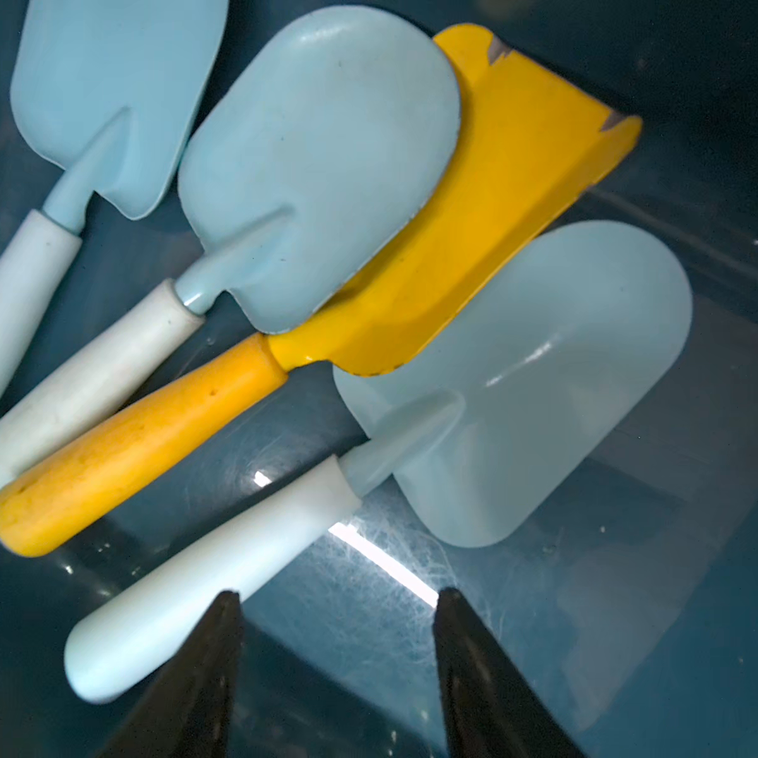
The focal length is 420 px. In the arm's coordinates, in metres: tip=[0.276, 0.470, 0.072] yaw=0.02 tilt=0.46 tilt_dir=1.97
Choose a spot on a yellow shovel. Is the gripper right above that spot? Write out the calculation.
Yellow shovel: at (545, 140)
Going straight down, the gripper lands at: (374, 525)
Error right in the image ≈ 0.047 m
Error up in the image ≈ 0.109 m
Image right, in the arm's axes = (cos(yaw), sin(yaw)) = (cos(0.02), sin(0.02)) = (1.000, 0.020)
Image up, in the arm's axes = (-sin(yaw), cos(yaw)) = (-0.020, 1.000)
Move = error right · image right + error up · image up = 0.047 · (1.000, 0.020) + 0.109 · (-0.020, 1.000) = (0.045, 0.110) m
New position = tip + move = (0.276, 0.470) + (0.045, 0.110) = (0.321, 0.580) m
Length of the move = √(0.045² + 0.110²) = 0.119 m
Lined up (within 0.02 m)? 0.119 ≥ 0.02, so no
